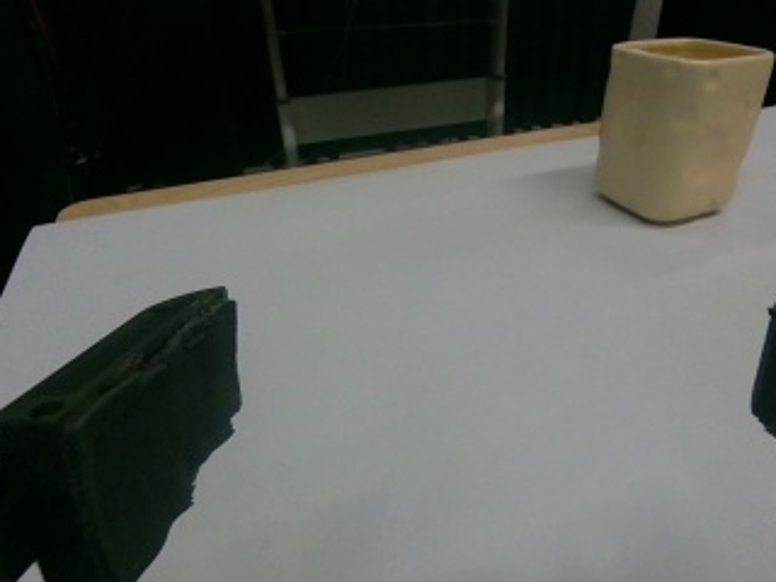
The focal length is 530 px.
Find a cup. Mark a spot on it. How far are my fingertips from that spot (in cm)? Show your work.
Where the fingertips would meet: pixel (491, 326), depth ≈ 11.4 cm
Cup: pixel (687, 83), depth ≈ 32.0 cm
Forward = object depth − fingertip depth = 32.0 − 11.4 = 20.6 cm
Right of the fingertips ≈ 13.8 cm
Down from the fingertips ≈ -13.5 cm
Total distance = √(forward² + right² + down²) = √(20.6² + 13.8² + (-13.5)²) = 28.2 cm
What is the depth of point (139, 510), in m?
0.064
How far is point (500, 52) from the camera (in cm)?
178.9
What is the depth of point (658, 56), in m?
0.330
